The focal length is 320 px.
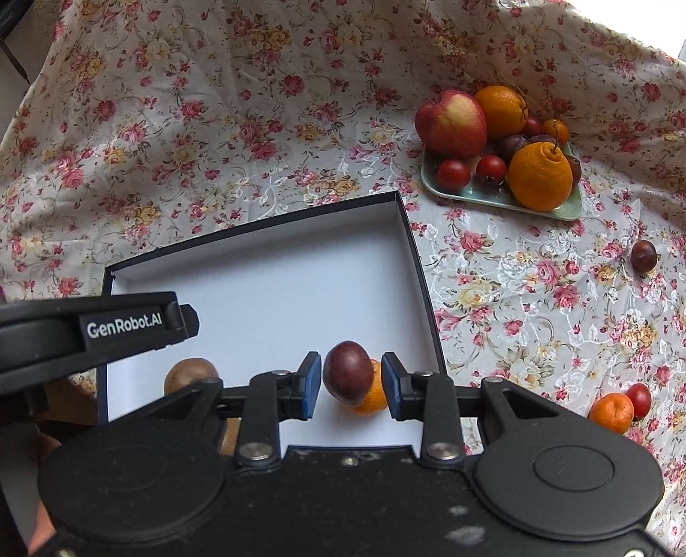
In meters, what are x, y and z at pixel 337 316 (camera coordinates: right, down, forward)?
(-0.012, 0.030, 0.268)

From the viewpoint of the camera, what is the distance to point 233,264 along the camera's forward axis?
299mm

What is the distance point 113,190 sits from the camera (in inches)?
10.96

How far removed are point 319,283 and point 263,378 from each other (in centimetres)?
19.4

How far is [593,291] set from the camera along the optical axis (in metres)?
0.250

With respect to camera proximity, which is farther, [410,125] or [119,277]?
[410,125]

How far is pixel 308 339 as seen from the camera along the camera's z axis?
0.867 feet

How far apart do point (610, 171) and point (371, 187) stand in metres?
0.316

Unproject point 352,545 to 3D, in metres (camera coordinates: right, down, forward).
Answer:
(0.000, 0.039, 0.035)

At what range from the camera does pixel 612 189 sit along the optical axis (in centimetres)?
28.2

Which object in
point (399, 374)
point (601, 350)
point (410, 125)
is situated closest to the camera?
point (399, 374)

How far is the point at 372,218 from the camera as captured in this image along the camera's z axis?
282mm

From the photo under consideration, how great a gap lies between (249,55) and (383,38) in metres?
0.153

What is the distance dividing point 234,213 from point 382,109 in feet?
0.700

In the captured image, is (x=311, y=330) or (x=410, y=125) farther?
(x=410, y=125)

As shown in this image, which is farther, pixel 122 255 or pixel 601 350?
pixel 122 255

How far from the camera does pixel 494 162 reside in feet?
0.937

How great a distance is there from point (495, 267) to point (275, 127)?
0.941 ft

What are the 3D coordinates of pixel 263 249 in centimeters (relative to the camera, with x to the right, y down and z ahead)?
(-8.4, -3.0, 29.5)

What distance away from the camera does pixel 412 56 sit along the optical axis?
307 mm

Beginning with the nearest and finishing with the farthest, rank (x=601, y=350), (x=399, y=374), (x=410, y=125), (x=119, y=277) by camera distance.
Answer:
(x=399, y=374)
(x=601, y=350)
(x=119, y=277)
(x=410, y=125)

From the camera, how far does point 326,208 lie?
266 mm

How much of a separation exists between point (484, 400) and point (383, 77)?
363mm
